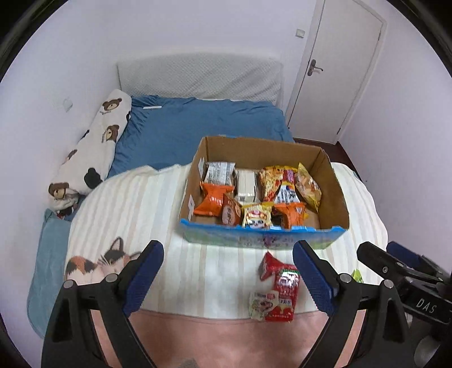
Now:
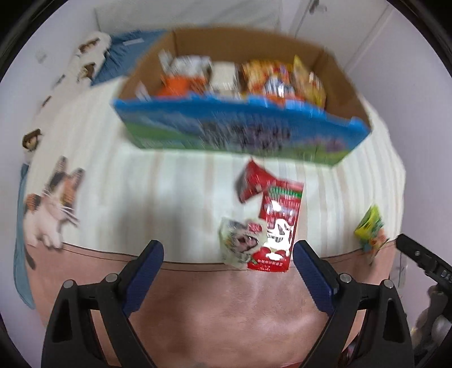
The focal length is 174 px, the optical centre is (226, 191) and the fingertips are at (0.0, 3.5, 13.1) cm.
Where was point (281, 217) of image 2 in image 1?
[287, 288]
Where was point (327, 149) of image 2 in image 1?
[318, 242]
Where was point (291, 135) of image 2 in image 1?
[293, 240]
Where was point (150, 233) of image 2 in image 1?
[200, 302]
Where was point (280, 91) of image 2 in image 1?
[288, 198]
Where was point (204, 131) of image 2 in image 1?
[239, 240]
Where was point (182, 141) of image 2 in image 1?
[222, 242]
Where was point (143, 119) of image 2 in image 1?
[200, 231]
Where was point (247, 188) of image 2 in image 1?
[266, 272]
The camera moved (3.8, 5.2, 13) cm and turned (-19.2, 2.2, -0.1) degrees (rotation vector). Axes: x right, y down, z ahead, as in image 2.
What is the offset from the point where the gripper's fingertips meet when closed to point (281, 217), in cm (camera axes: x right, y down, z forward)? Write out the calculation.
In image 1: (287, 288)
Lens distortion: too large to triangulate
Depth by eye: about 22.6 cm
Right of the camera: about 7.4 cm
Down from the camera: about 3.5 cm
Offset = (right, down, depth) - fingertips = (7.4, 3.5, 22.6) - (0.0, 3.5, 13.1) = (7.4, 0.0, 9.5) cm
Between the fingers? no
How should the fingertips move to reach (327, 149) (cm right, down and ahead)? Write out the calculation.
In image 1: (318, 242)
Lens distortion: too large to triangulate
Depth by eye: about 20.2 cm
Right of the camera: about 13.6 cm
Down from the camera: about -5.7 cm
Offset = (right, down, depth) - fingertips = (13.6, -5.7, 20.2) - (0.0, 3.5, 13.1) = (13.6, -9.2, 7.1) cm
Between the fingers? no
